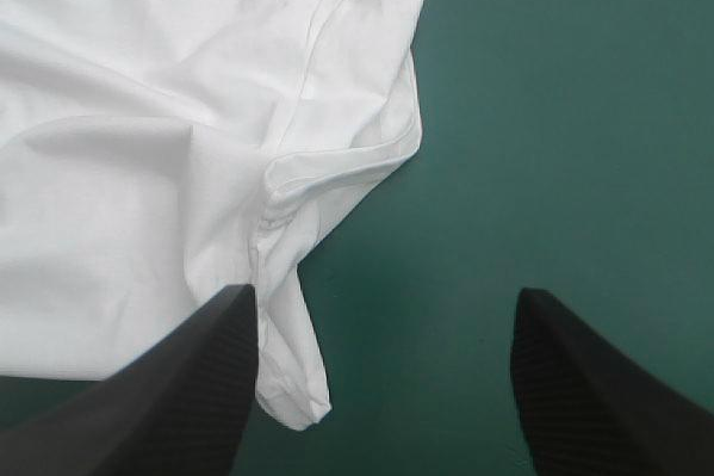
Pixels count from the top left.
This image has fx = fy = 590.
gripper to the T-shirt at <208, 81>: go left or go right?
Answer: Left.
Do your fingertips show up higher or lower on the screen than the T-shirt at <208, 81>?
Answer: Lower.
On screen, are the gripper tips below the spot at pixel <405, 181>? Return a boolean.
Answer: True.
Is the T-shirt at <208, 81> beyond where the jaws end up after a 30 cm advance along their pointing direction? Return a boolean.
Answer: False
